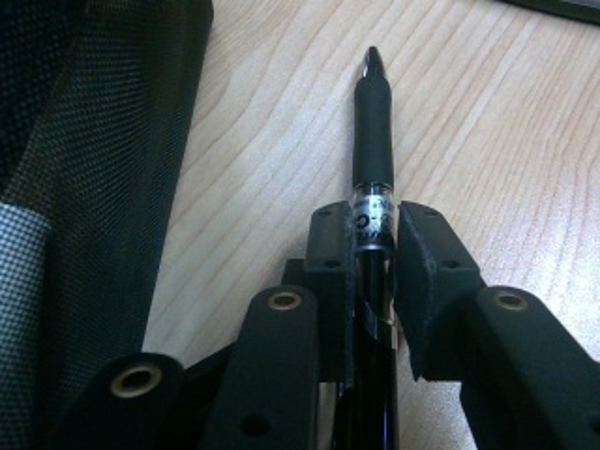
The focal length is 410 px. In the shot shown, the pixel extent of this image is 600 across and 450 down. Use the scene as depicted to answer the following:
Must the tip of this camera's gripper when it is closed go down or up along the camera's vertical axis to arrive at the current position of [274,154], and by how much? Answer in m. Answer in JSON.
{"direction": "up", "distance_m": 0.030}

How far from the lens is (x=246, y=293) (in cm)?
11.3

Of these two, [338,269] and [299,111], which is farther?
[299,111]

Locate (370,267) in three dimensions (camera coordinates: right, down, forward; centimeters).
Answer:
(1.6, 1.0, 9.2)

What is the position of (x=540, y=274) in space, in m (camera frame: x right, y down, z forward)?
(0.066, 0.014, 0.106)

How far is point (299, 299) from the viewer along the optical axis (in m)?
0.07

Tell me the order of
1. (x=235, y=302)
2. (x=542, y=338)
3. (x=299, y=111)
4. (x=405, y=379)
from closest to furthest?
(x=542, y=338) → (x=405, y=379) → (x=235, y=302) → (x=299, y=111)

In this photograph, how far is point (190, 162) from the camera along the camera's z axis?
0.13 meters

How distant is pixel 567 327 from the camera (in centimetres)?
10.0

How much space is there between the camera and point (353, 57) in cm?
14.2

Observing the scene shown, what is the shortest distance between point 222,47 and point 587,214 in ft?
0.43

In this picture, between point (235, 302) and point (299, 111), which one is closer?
point (235, 302)

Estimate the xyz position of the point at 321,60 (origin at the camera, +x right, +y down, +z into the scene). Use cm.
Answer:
(0.8, -5.8, 14.3)

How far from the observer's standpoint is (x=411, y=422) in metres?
0.08

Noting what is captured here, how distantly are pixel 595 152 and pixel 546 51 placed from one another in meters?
0.04

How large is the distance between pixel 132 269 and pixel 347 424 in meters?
0.06

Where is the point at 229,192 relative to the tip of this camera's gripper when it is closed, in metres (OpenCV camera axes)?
(-0.041, -0.018, 0.013)

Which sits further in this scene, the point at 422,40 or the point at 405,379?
the point at 422,40

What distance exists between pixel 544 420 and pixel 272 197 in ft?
0.30

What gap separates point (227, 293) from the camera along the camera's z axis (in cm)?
11.3

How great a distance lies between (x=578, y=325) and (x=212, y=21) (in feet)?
0.51

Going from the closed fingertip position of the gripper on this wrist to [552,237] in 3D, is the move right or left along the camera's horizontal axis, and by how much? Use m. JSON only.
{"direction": "right", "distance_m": 0.052}

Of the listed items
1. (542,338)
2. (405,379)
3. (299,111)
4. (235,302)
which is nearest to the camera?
(542,338)

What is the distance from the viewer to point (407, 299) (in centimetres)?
8.6

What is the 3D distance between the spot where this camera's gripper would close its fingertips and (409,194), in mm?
21

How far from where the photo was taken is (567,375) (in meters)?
0.05
